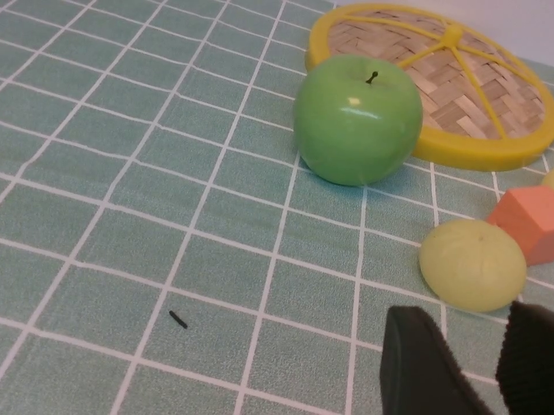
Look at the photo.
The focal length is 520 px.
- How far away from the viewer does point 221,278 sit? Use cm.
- 26.4 centimeters
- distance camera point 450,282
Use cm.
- 27.7 centimeters
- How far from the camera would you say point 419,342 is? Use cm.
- 9.9 centimeters
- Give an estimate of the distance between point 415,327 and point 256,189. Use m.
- 0.219 meters
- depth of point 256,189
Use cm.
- 31.7 centimeters
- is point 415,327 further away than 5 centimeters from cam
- Yes
